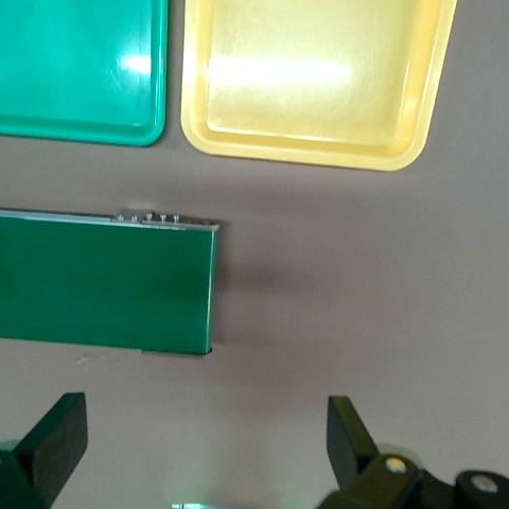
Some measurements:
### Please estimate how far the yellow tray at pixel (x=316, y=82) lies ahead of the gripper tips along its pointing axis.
Approx. 31.1 cm.

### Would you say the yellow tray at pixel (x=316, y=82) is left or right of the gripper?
Confirmed: right.

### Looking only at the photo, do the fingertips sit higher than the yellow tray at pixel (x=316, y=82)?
No.

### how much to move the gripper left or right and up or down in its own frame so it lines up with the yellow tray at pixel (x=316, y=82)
Shift 10.0 cm to the right and 21.7 cm up.

